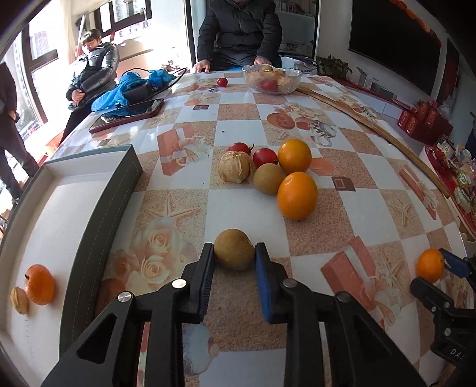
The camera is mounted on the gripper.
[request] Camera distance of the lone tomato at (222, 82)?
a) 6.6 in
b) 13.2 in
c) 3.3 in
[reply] b) 13.2 in
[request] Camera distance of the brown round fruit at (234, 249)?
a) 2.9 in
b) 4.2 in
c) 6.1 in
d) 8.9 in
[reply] b) 4.2 in
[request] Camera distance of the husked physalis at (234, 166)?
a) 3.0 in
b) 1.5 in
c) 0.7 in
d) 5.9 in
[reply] d) 5.9 in
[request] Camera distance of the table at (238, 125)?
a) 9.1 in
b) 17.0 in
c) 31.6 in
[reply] a) 9.1 in
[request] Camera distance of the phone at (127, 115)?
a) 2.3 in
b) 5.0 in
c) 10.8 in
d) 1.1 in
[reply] c) 10.8 in
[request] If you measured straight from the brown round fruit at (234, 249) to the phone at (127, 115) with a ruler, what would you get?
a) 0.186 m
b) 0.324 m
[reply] b) 0.324 m
